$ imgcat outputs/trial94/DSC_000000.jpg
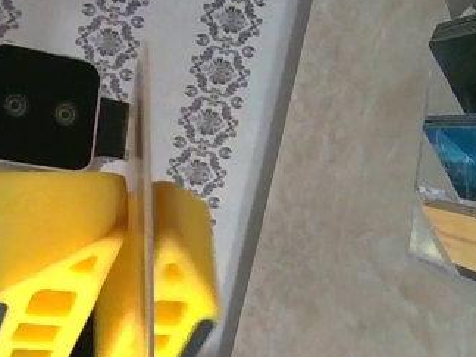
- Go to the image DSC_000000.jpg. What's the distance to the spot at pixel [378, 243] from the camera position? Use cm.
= 41.0
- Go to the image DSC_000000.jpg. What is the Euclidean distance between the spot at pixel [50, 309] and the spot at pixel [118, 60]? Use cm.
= 55.9
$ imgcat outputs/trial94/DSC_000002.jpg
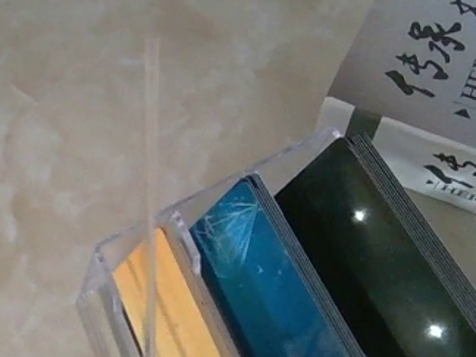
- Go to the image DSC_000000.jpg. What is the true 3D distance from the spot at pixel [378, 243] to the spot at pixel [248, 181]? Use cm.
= 30.4
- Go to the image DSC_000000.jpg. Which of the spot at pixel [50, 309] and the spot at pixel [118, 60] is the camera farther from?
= spot at pixel [118, 60]
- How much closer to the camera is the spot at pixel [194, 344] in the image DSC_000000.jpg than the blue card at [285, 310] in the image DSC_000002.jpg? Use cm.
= 5.0
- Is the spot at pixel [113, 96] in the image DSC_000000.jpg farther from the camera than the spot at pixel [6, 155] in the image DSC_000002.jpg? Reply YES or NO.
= YES
